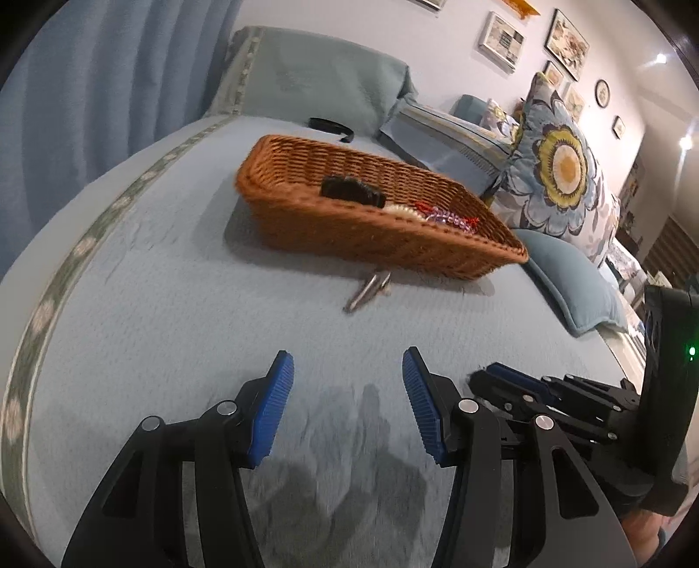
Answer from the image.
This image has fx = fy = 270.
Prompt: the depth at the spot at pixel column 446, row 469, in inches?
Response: 4.8in

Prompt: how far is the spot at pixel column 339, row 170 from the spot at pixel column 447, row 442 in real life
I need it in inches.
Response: 12.8in

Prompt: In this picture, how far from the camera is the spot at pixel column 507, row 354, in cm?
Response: 20.9cm

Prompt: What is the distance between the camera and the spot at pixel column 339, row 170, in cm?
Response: 32.1cm

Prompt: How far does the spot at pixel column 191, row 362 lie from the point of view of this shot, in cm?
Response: 12.7cm

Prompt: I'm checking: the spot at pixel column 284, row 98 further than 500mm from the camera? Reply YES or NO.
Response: YES

